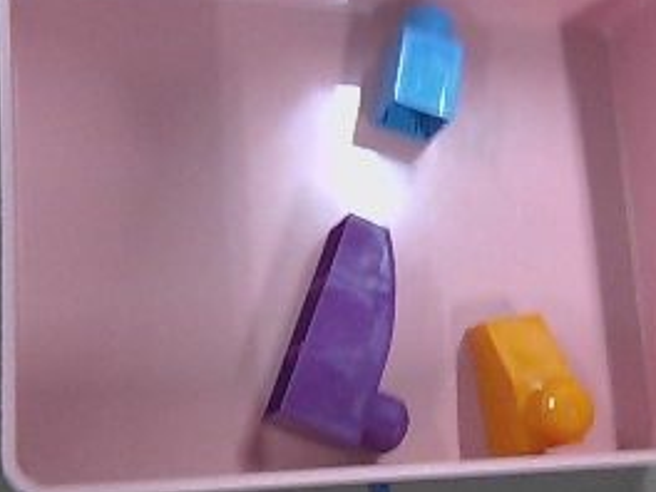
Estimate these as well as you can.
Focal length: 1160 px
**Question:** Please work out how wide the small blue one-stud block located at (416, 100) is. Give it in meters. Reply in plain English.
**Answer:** I'd say 0.035 m.

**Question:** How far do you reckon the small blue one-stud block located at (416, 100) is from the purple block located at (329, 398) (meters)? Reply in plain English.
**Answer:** Close to 0.146 m.

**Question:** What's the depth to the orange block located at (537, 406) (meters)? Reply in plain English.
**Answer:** Roughly 0.507 m.

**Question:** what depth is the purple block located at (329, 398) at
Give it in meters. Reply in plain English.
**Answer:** Looks like 0.490 m.

